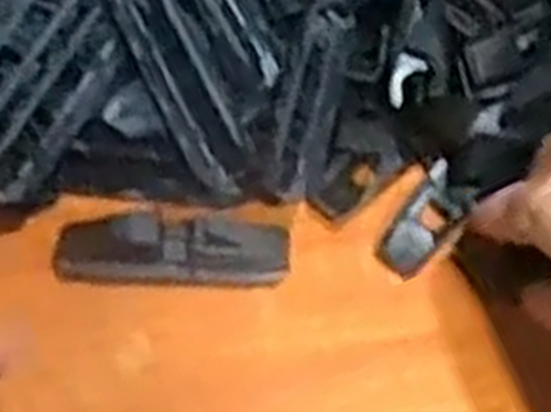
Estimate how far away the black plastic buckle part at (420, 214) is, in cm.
44.5
